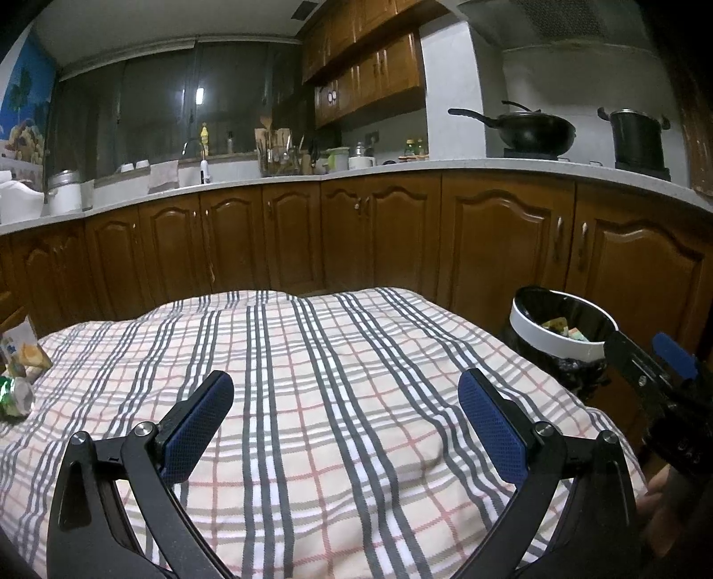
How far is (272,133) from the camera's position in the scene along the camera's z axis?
1684 millimetres

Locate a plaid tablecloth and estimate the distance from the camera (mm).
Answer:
(339, 356), 324 mm

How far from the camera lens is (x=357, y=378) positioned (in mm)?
286

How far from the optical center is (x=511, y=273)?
673 millimetres

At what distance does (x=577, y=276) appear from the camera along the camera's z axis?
0.495 metres

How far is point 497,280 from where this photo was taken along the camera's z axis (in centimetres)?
72.4

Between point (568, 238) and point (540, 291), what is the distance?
24.6 centimetres

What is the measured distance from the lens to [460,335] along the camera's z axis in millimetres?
345

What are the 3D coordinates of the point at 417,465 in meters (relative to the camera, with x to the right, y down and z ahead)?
(0.053, 0.125, 0.167)

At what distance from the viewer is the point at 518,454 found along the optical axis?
57mm

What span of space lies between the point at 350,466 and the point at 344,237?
1.331 meters

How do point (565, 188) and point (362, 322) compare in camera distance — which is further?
point (565, 188)

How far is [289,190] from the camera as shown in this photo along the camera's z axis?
1476mm

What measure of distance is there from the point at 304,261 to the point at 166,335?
4.312 feet

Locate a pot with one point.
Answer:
(637, 137)

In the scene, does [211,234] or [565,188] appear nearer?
[565,188]

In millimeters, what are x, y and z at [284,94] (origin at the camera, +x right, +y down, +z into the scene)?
(-501, -1668, 1829)

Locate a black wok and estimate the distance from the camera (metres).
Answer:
[533,130], 0.629 metres

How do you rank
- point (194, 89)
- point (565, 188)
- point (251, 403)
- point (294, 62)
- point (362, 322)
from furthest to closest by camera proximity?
point (294, 62)
point (194, 89)
point (565, 188)
point (362, 322)
point (251, 403)

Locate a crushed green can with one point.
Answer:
(16, 395)

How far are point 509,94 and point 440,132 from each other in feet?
1.454
